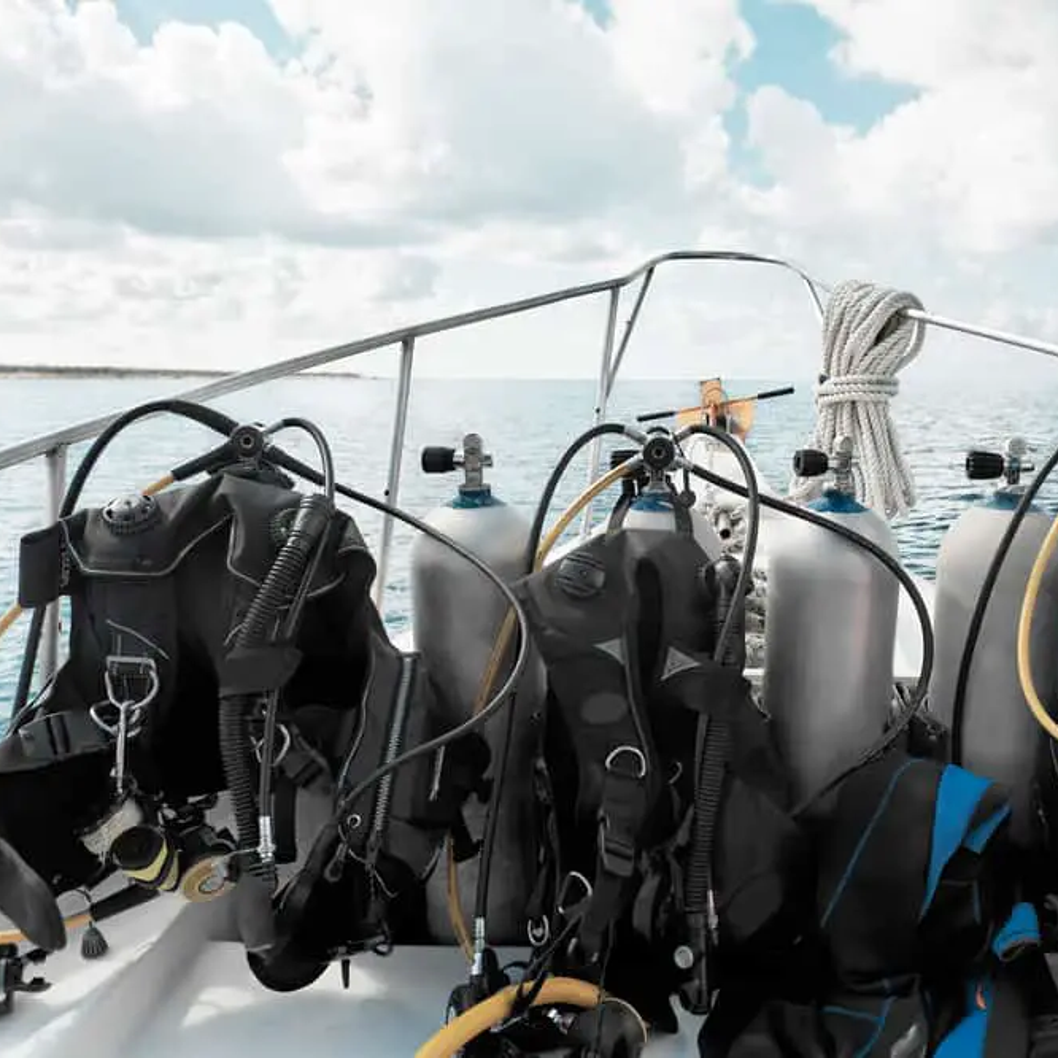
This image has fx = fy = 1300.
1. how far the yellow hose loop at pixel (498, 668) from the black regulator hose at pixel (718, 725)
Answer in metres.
about 0.346m
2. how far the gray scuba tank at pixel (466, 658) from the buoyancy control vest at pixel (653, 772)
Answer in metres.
about 0.365m
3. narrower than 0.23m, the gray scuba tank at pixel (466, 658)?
yes
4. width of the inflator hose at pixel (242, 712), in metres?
about 0.034m
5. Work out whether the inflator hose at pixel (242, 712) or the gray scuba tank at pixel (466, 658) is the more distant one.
the gray scuba tank
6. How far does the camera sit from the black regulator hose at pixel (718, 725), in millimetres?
about 1573mm
